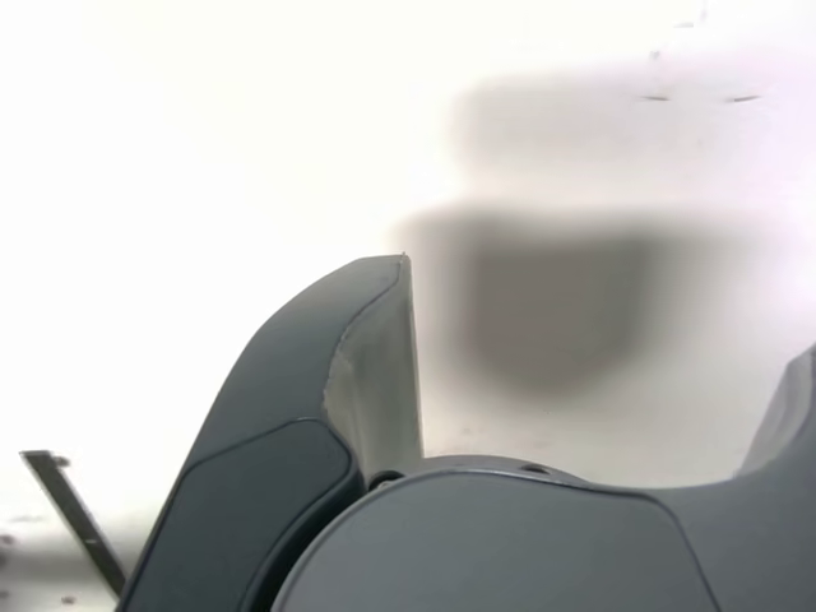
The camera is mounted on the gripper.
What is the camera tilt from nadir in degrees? 27 degrees
